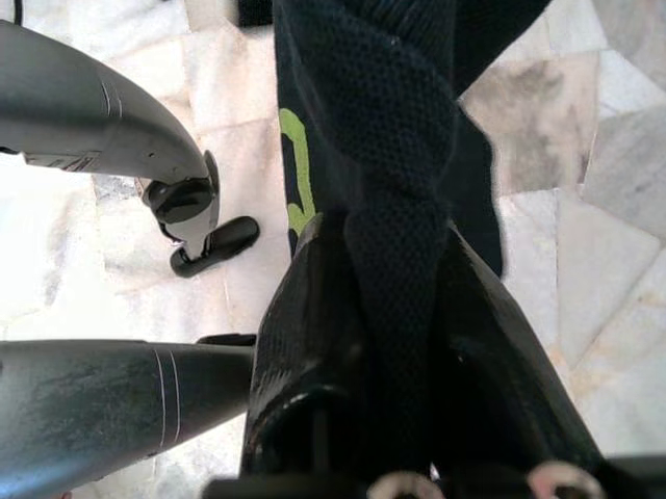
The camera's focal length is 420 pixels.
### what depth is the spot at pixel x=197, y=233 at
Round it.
26 inches.

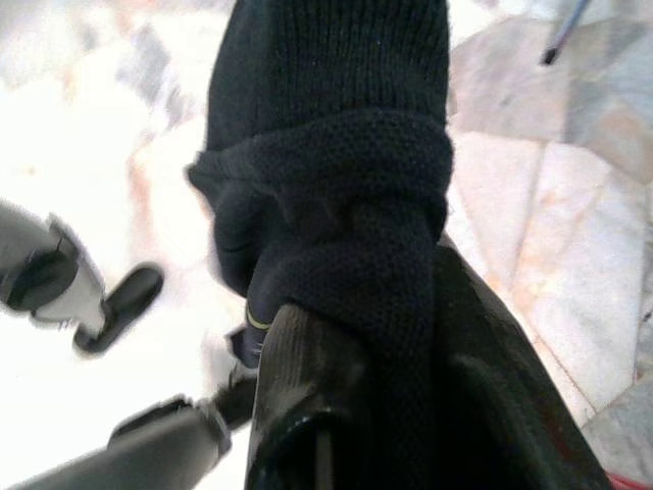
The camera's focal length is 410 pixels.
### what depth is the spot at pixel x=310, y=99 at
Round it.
3 inches.

